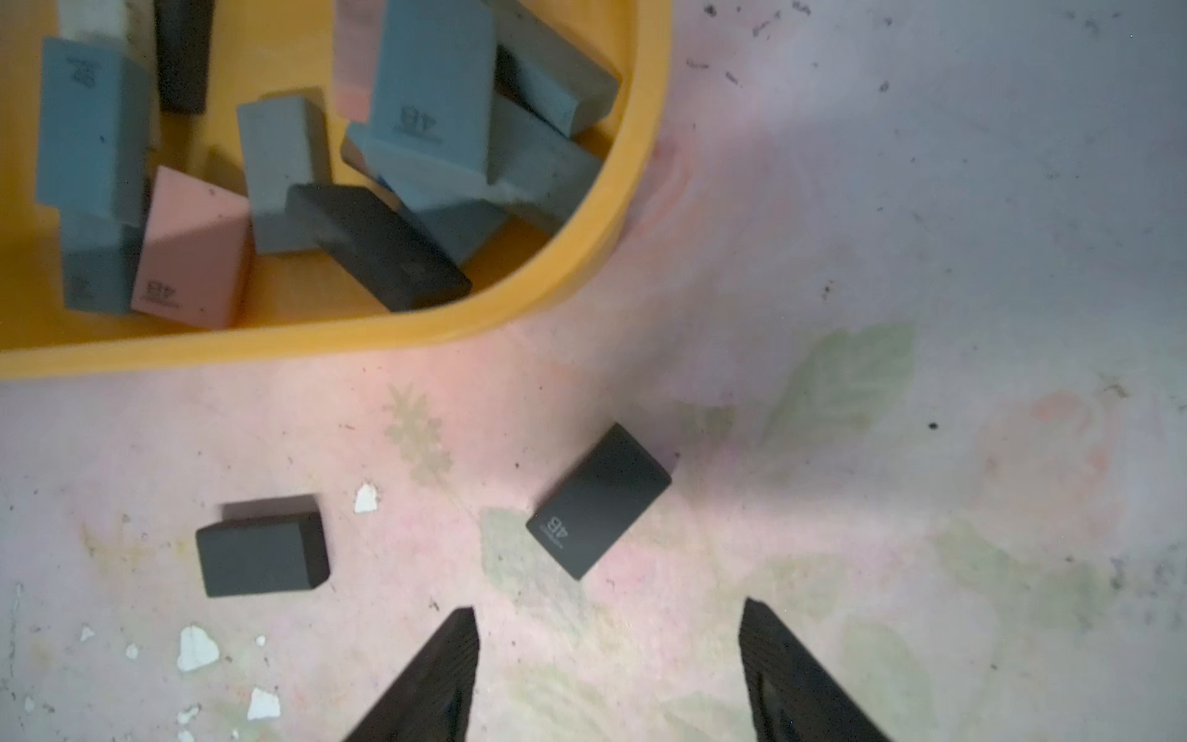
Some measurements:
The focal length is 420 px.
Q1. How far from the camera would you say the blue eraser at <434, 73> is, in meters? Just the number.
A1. 0.094

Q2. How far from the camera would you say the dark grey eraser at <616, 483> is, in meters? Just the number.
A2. 0.133

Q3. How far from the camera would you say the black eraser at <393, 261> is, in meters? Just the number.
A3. 0.113

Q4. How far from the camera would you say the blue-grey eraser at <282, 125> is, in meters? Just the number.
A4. 0.134

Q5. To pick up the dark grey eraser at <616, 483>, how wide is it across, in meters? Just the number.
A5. 0.024

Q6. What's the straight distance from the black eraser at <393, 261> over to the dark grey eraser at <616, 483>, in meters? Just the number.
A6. 0.088

